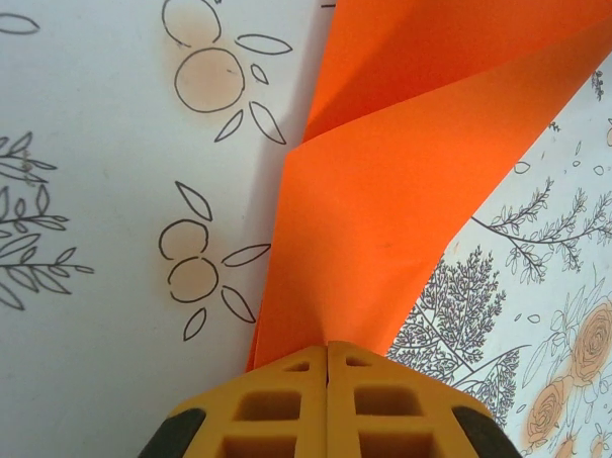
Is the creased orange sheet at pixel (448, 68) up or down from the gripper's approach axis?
Up.

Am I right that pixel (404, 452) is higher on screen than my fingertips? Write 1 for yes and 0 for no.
0.

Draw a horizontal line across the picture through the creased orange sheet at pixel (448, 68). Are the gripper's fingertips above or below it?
Below.

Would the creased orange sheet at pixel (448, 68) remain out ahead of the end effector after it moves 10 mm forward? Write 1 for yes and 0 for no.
1

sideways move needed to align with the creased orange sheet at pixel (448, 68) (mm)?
Right 27 mm.

